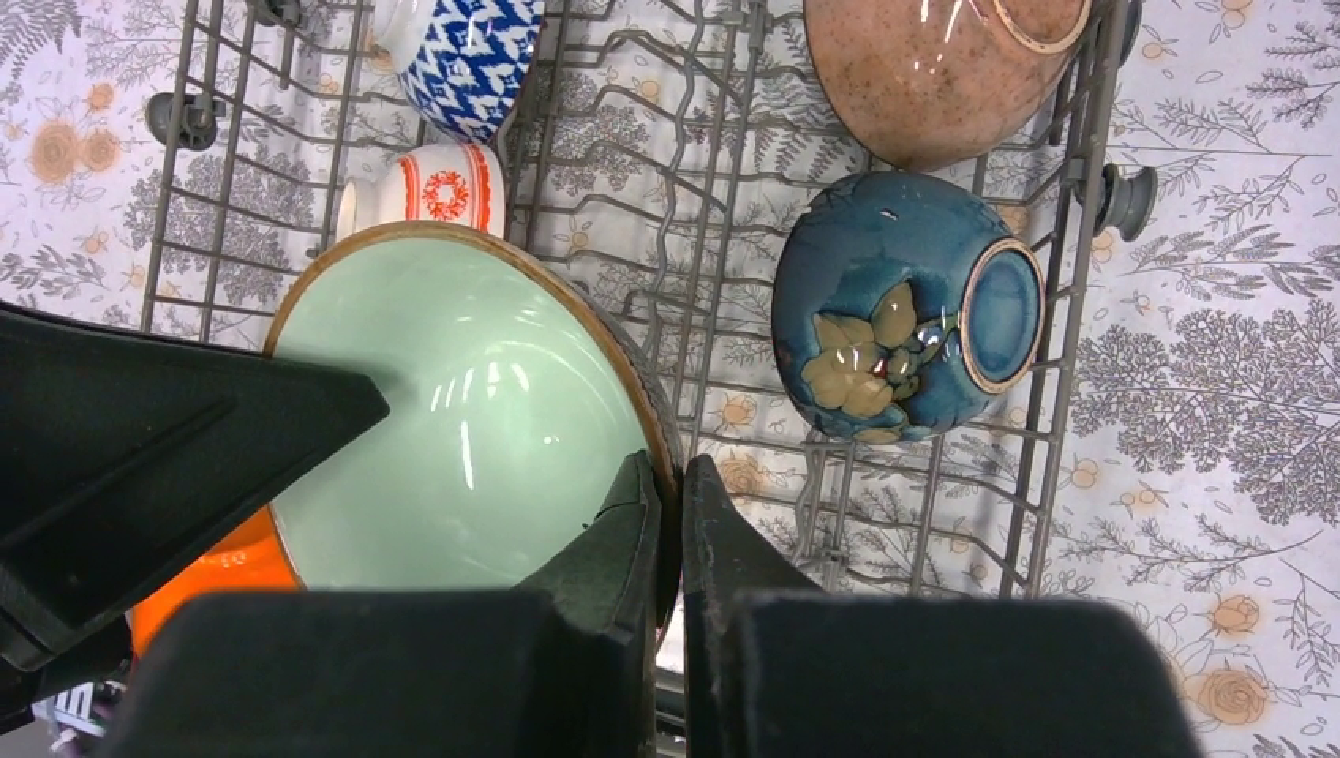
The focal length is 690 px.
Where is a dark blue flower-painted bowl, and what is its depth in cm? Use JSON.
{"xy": [909, 280], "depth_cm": 25.0}
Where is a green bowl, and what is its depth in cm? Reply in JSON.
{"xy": [462, 490], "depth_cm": 19.1}
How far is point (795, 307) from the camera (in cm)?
27.1
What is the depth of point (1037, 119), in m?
0.349
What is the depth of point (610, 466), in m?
0.173
